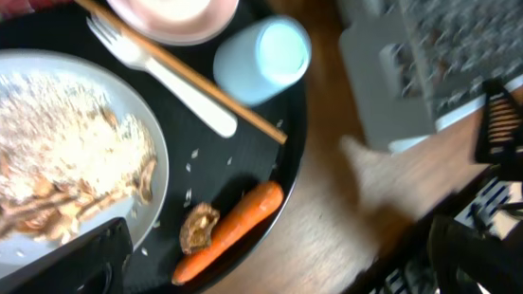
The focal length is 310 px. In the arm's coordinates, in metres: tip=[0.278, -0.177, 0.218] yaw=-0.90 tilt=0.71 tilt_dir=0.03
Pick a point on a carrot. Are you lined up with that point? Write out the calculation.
Carrot: at (230, 231)
Going straight down, the gripper lands at: (172, 177)
Offset right in the image ≈ 0.051 m
Offset up in the image ≈ -0.051 m
Image right, in the arm's axes = (cos(yaw), sin(yaw)) = (cos(-0.90), sin(-0.90)) = (0.622, -0.783)
Image up, in the arm's axes = (-sin(yaw), cos(yaw)) = (0.783, 0.622)
Move = offset right × image right + offset up × image up = 0.051 × (0.622, -0.783) + (-0.051) × (0.783, 0.622) = (-0.008, -0.072) m
New position = tip + move = (0.278, -0.177) + (-0.008, -0.072) = (0.270, -0.249) m
Distance to move = √((-0.008)² + (-0.072)²) = 0.072 m
Lined up (within 0.02 m)? 0.072 ≥ 0.02, so no
